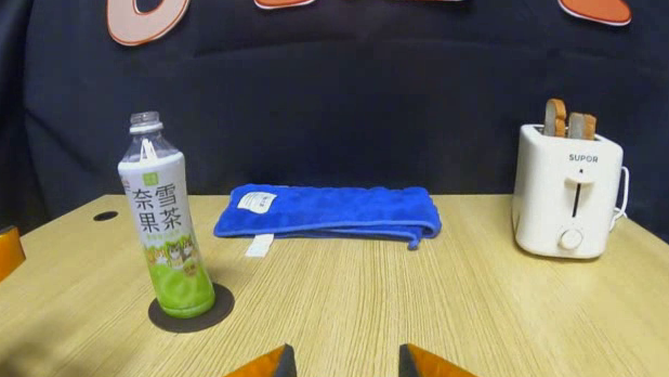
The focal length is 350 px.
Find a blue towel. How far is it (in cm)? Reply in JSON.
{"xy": [317, 212], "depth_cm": 53.3}
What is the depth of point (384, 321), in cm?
30.3
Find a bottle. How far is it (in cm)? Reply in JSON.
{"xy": [153, 160], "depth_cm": 24.1}
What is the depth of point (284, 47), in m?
0.561
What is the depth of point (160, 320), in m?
0.292
